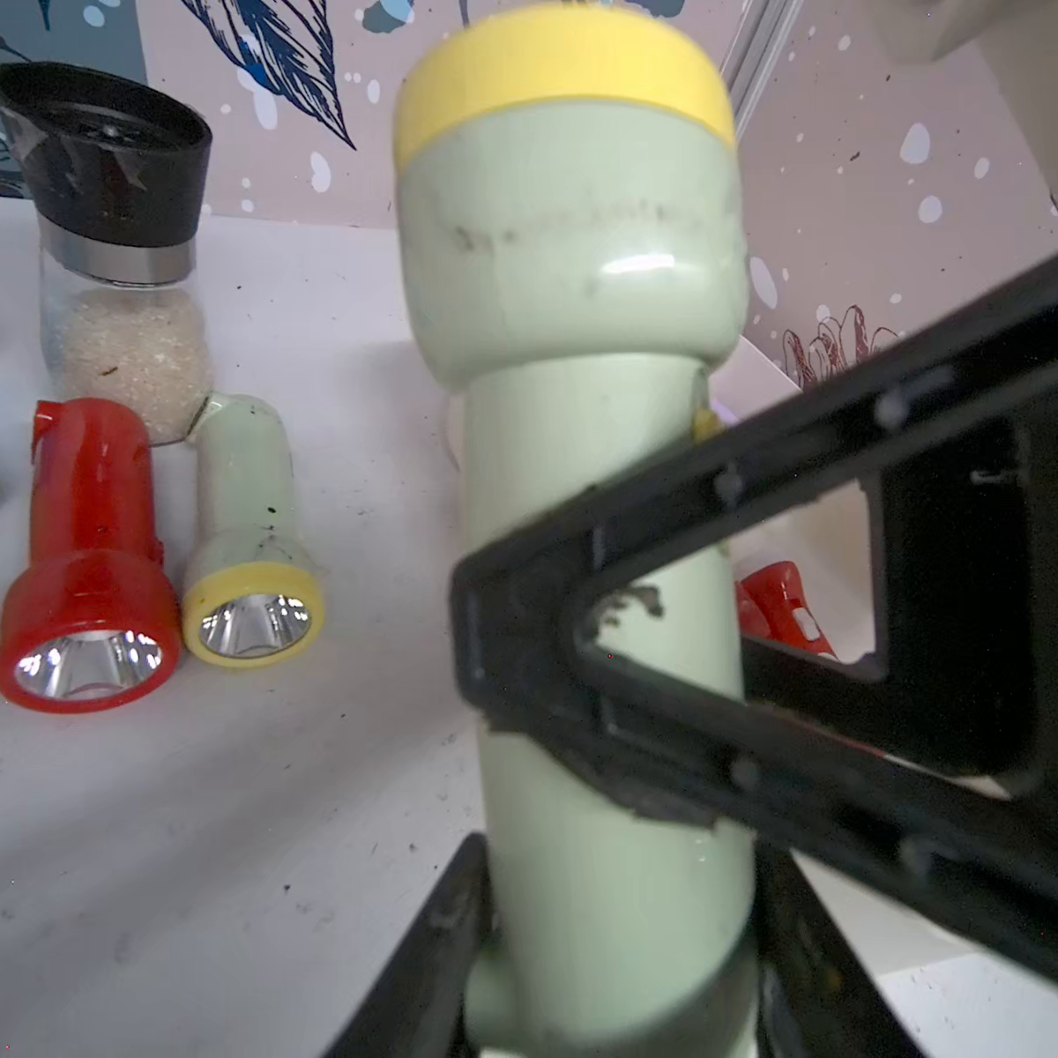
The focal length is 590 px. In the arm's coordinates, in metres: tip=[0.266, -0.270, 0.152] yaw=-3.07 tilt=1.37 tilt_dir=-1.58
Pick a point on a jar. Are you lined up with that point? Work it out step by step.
Jar: at (121, 274)
Spot straight below the gripper: (435, 1056)
Offset right in the picture ~ -0.188 m
Offset up in the picture ~ 0.194 m
Picture right, in the arm's axes = (cos(yaw), sin(yaw)) = (cos(-3.07), sin(-3.07)) = (-0.997, -0.072)
Picture up, in the arm's axes = (-sin(yaw), cos(yaw)) = (0.072, -0.997)
Move = offset right * picture right + offset up * picture up = -0.188 * (-0.997, -0.072) + 0.194 * (0.072, -0.997) = (0.201, -0.180) m
Target = tip + move = (0.266, -0.270) + (0.201, -0.180) = (0.467, -0.450) m
Distance to move = sqrt(0.201**2 + (-0.180)**2) = 0.270 m
Lined up (within 0.02 m)? 0.270 >= 0.02, so no
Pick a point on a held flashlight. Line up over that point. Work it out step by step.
Held flashlight: at (597, 458)
Spot straight below the gripper: (435, 1056)
Offset right in the picture ~ -0.027 m (as if seen from straight overhead; perspective puts the point's pixel right of the landing spot)
Offset up in the picture ~ 0.010 m
Picture right, in the arm's axes = (cos(yaw), sin(yaw)) = (cos(-3.07), sin(-3.07)) = (-0.997, -0.072)
Picture up, in the arm's axes = (-sin(yaw), cos(yaw)) = (0.072, -0.997)
Move = offset right * picture right + offset up * picture up = -0.027 * (-0.997, -0.072) + 0.010 * (0.072, -0.997) = (0.028, -0.008) m
Target = tip + move = (0.266, -0.270) + (0.028, -0.008) = (0.294, -0.278) m
Distance to move = sqrt(0.028**2 + (-0.008)**2) = 0.029 m
Lined up already (within 0.02 m)? 0.029 >= 0.02, so no
